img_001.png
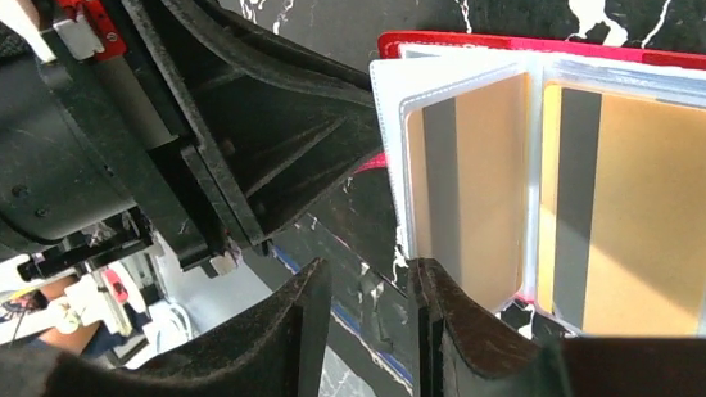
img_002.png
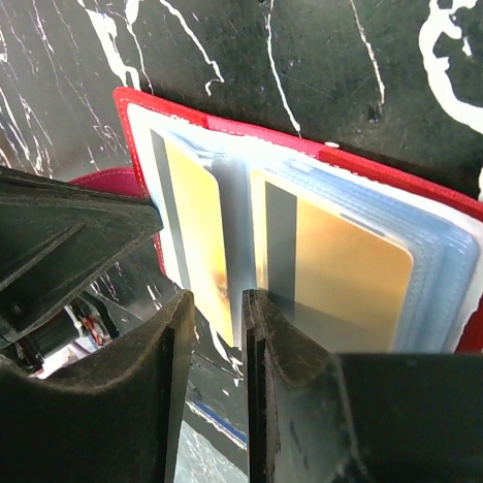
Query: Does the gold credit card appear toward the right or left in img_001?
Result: right
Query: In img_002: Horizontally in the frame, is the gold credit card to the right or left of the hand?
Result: right
